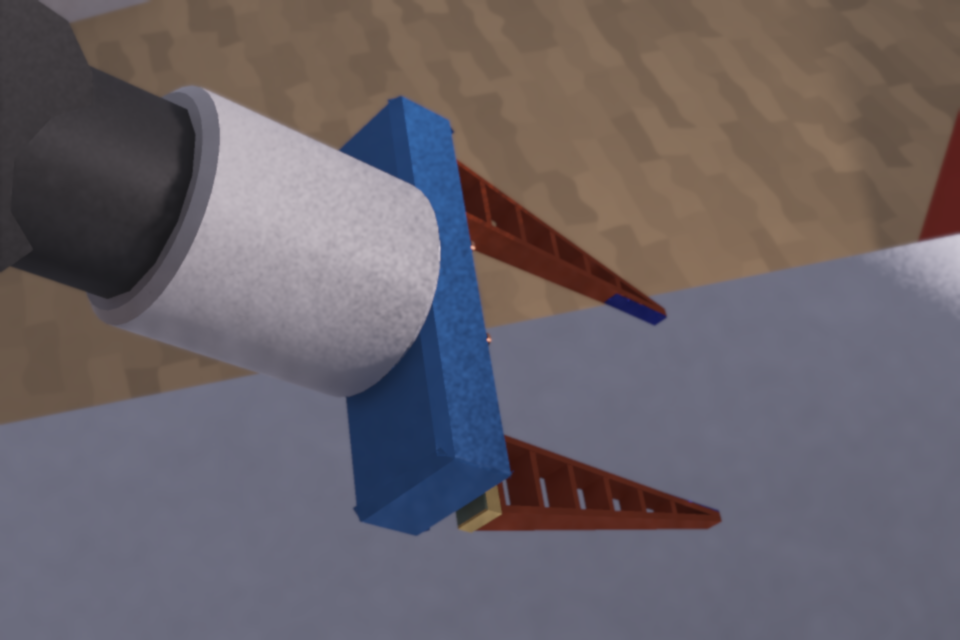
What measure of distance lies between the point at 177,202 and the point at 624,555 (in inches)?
19.50

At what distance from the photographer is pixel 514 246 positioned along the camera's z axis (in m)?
0.45

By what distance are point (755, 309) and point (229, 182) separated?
25.44 inches

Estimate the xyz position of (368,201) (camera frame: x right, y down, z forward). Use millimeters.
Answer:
(-29, -31, 351)

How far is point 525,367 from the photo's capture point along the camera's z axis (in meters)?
0.87

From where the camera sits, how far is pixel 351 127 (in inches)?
99.90

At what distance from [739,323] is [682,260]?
54.17 inches

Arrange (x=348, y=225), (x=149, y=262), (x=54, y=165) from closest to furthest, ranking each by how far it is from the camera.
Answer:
(x=54, y=165), (x=149, y=262), (x=348, y=225)

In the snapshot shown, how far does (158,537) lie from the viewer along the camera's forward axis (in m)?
0.76

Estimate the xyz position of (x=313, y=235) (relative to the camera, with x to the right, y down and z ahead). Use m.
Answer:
(-0.042, -0.021, 0.335)

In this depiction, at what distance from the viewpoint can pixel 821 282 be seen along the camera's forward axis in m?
0.94

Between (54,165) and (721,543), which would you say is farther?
(721,543)

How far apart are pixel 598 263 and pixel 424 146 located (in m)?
0.10

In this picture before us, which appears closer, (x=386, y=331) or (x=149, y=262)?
(x=149, y=262)

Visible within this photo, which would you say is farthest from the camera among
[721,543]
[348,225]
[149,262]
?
[721,543]

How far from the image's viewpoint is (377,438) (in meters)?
0.36

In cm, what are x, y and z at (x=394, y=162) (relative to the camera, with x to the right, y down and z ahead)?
(-2.6, -4.7, 39.9)

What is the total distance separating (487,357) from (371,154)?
0.262 feet

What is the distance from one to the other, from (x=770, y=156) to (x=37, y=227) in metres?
2.30

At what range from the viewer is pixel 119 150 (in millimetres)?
309

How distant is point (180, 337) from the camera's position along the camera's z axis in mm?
339

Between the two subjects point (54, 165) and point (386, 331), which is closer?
point (54, 165)

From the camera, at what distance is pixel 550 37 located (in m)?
2.79
